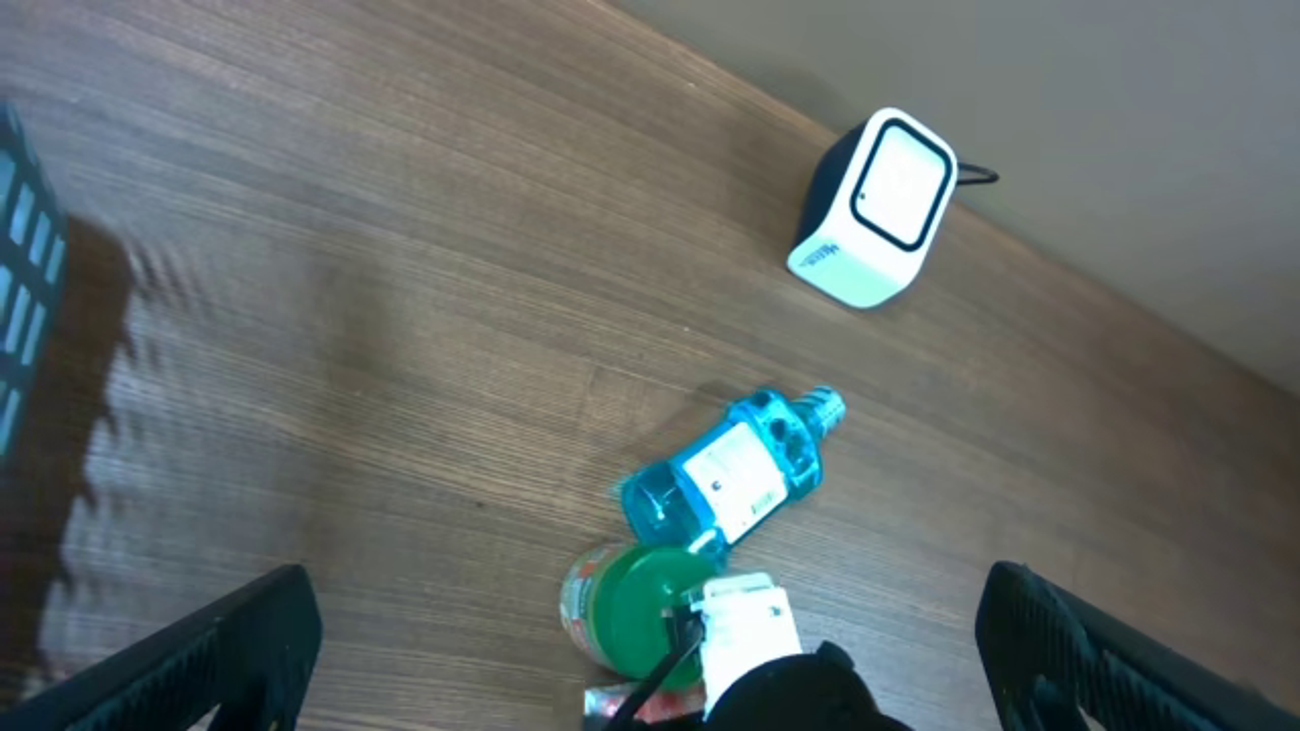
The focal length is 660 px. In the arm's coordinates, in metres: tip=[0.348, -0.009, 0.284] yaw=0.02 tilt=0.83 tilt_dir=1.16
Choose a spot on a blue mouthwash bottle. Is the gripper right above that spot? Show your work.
Blue mouthwash bottle: pixel (705, 494)
Where the gripper would land: (420, 563)
Gap right in the picture: about 0.159 m
Gap up in the picture: about 0.043 m
Picture right, in the arm's axes = (cos(yaw), sin(yaw)) = (cos(0.02), sin(0.02)) = (1.000, 0.020)
Picture up, in the arm's axes = (-sin(yaw), cos(yaw)) = (-0.020, 1.000)
Move = gap right * picture right + gap up * picture up = 0.159 * (1.000, 0.020) + 0.043 * (-0.020, 1.000) = (0.158, 0.046) m
Target = tip + move = (0.348, -0.009) + (0.158, 0.046) = (0.506, 0.037) m
Distance to move = sqrt(0.158^2 + 0.046^2) = 0.165 m
Lined up (within 0.02 m)? 0.165 >= 0.02, so no
